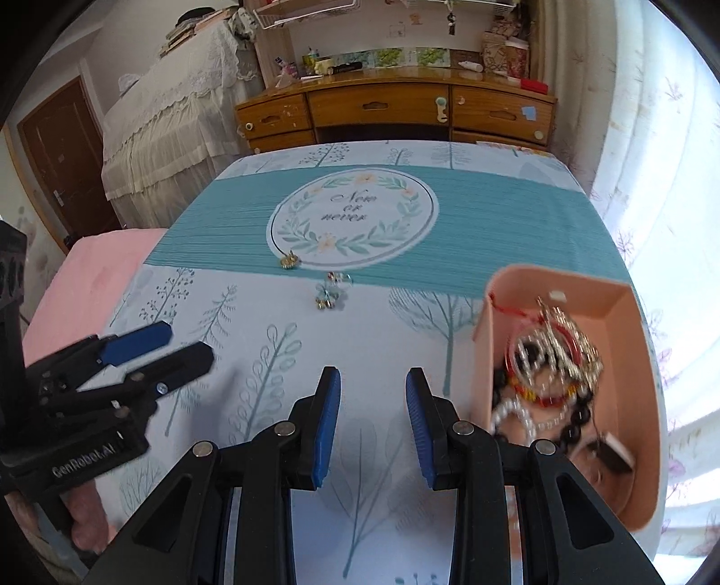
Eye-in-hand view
Q: Between pixel <509, 319> and pixel <368, 469>, what's closest to the camera? Format: JSON
A: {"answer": "pixel <368, 469>"}
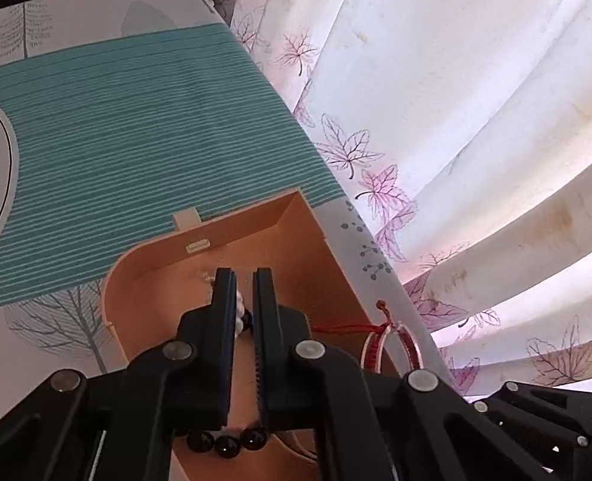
Q: Between pixel <127, 190> and pixel <192, 68>, what's closest to the camera? Format: JSON
A: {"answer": "pixel <127, 190>"}
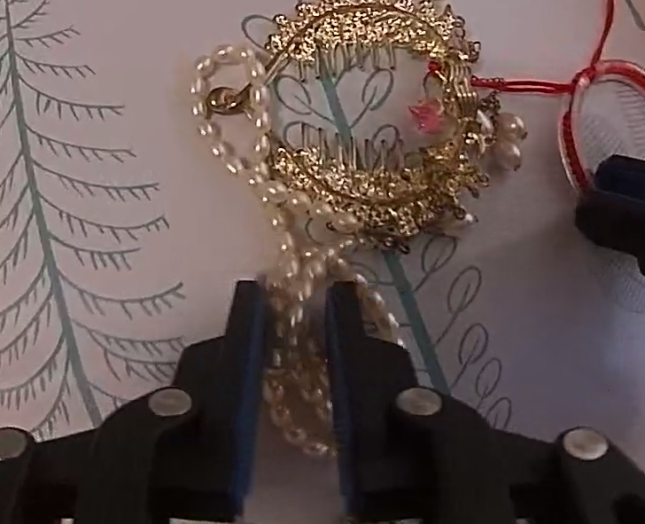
Q: Between pixel <340, 510> and pixel <410, 510>, what's closest to the camera? Format: JSON
A: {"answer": "pixel <410, 510>"}
